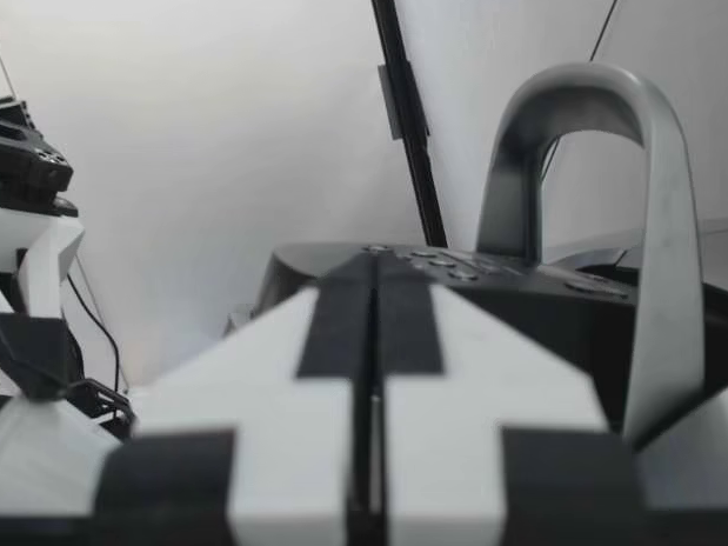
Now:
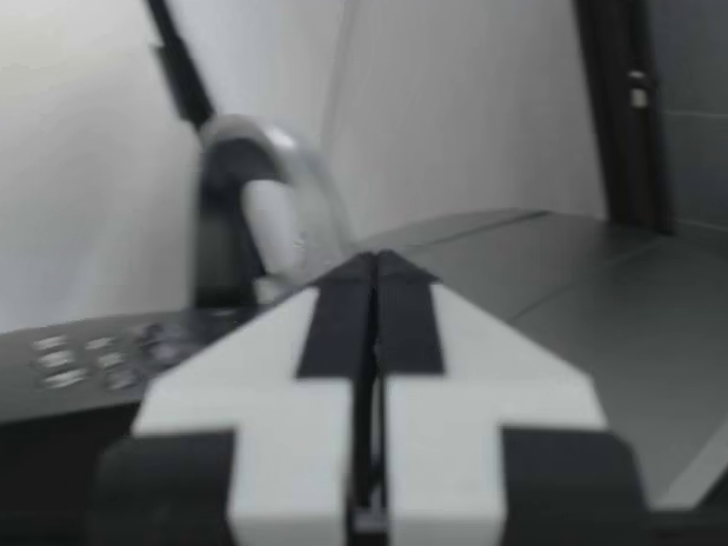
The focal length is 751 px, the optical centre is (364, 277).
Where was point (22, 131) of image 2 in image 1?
[252, 140]
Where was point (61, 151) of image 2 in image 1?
[283, 161]
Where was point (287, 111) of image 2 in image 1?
hidden
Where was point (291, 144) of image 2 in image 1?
[633, 81]
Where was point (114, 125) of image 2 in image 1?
[333, 142]
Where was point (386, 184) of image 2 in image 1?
[602, 212]
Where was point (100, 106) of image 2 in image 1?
[324, 124]
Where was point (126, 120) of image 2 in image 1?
[345, 139]
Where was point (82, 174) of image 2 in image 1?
[298, 185]
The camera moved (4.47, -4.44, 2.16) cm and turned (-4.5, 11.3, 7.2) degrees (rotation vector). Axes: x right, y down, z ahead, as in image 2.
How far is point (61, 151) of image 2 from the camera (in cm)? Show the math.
In image 1: (283, 161)
Lens distortion: small
Corrected for the turn = (283, 161) rotated by (4.5, -11.3, -7.2) degrees = (107, 115)
Disparity in x = 107 − 61 = 46 px
Pixels from centre = 107 − 364 = -257 px
Depth = (focal length × move right − pixels from centre × move ahead) ÷ disparity = (751 × 4.47 − (-257) × 2.16) ÷ 46 = (3356.97 − (-555.12)) ÷ 46 = 3912.09 ÷ 46 = 85.0 cm
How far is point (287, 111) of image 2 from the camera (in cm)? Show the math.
In image 1: hidden, so can't triangulate
Depth ≈ 68.8 cm
